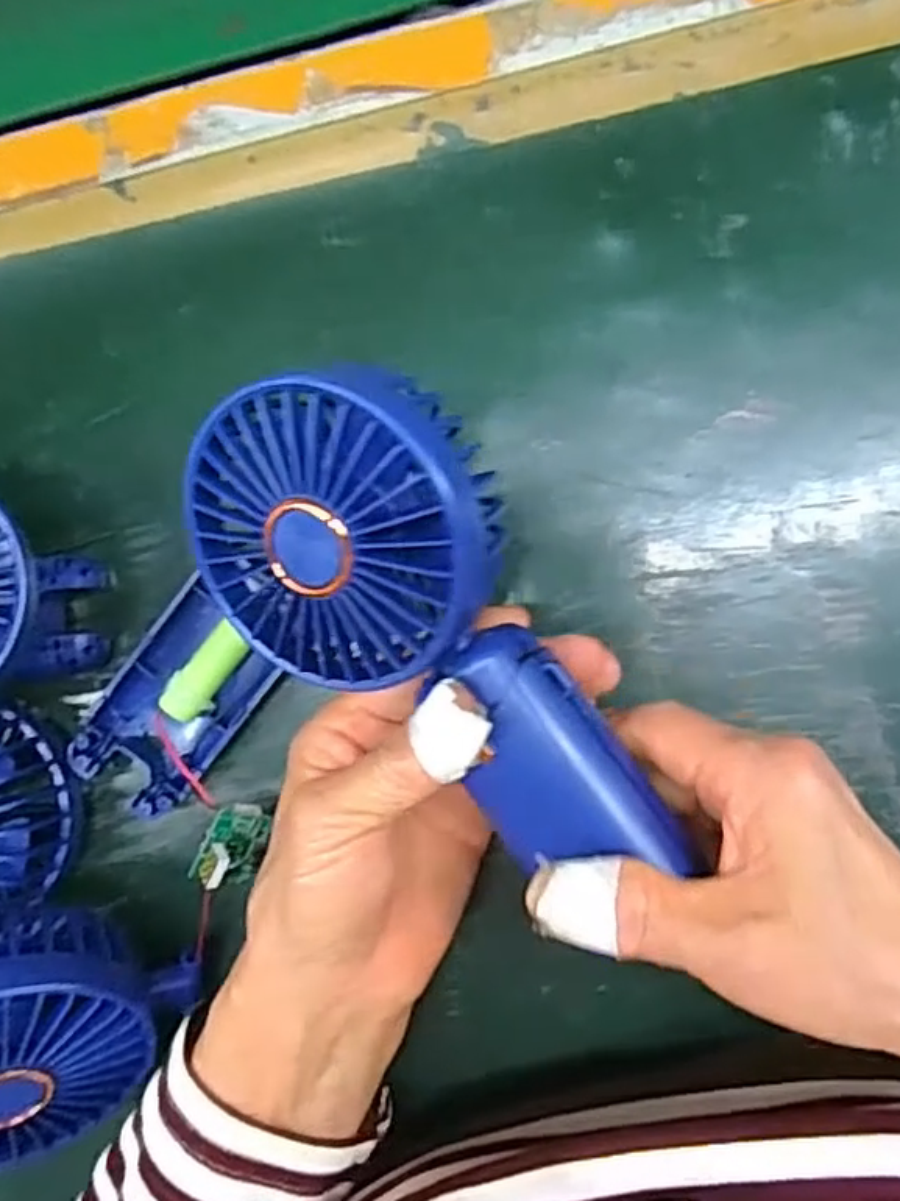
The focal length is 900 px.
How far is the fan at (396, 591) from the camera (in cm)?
25.6
